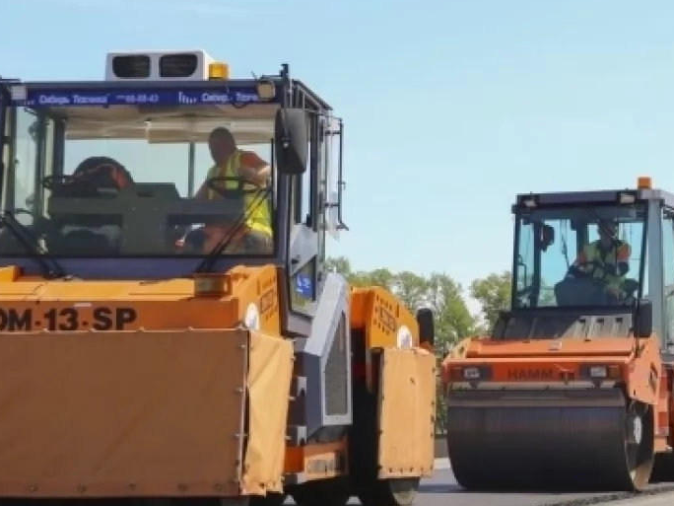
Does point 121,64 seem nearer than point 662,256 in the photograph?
Yes

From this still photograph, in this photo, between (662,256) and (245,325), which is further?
(662,256)

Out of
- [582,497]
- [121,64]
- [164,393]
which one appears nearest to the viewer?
[164,393]

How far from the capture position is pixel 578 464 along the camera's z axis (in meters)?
17.4

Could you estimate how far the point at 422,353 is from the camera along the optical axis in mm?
15565

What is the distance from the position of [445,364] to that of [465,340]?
637mm

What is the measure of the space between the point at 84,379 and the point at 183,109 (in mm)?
2534

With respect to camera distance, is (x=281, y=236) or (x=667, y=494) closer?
(x=281, y=236)

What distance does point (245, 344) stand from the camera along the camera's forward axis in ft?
36.3

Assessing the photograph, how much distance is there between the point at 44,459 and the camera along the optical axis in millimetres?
11050

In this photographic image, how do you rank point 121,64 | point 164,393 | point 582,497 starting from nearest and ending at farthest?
point 164,393 < point 121,64 < point 582,497

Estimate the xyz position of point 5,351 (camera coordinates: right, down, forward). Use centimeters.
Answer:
(-215, 64, 1117)

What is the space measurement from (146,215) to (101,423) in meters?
1.91

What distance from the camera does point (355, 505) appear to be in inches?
610

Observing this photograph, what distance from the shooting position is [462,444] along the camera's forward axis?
58.8ft

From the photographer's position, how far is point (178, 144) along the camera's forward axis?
12.7 metres

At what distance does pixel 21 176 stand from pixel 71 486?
2.78 m

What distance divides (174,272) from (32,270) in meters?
1.06

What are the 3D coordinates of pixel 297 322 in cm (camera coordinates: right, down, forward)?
(-29, 51, 1256)

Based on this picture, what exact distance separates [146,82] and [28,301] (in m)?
2.29

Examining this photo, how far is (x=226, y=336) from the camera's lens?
11.1 m

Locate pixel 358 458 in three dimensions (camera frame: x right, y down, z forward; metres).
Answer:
(0.18, 1.74, 14.42)

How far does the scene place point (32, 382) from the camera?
1113cm
